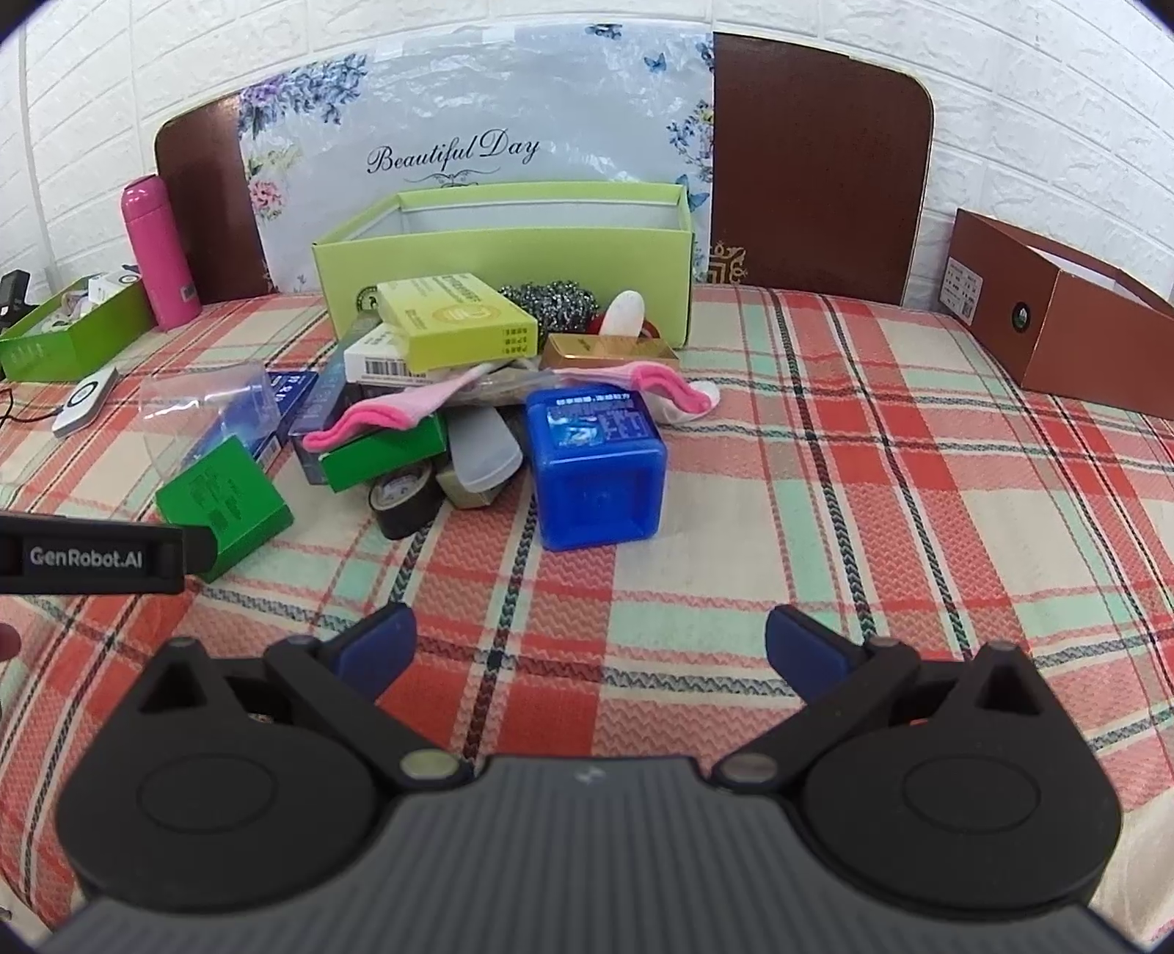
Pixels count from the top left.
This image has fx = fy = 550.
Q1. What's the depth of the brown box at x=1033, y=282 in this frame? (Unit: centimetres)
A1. about 30.4 cm

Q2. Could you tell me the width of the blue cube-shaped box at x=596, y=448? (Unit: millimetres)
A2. about 53 mm

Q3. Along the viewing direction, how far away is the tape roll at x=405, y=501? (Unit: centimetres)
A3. about 24.1 cm

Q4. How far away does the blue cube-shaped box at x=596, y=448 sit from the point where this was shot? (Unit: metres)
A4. about 0.215 m

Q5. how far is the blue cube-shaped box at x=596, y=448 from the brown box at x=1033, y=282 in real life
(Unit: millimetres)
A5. about 387 mm

